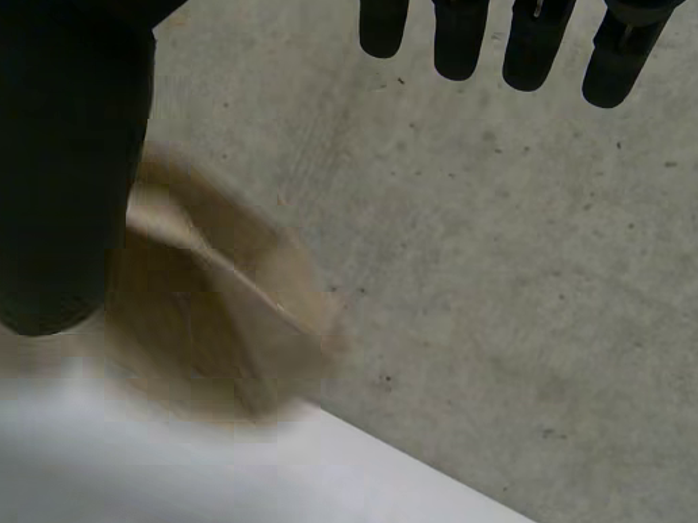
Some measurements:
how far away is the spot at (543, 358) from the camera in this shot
I'd estimate 62.8 cm.

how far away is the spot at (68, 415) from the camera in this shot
I'd estimate 47.6 cm.

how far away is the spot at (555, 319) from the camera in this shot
I'd estimate 62.2 cm.

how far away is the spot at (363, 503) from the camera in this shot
I'd estimate 52.7 cm.

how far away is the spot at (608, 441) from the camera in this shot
I'd estimate 61.2 cm.

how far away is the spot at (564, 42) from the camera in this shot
I'd estimate 60.1 cm.

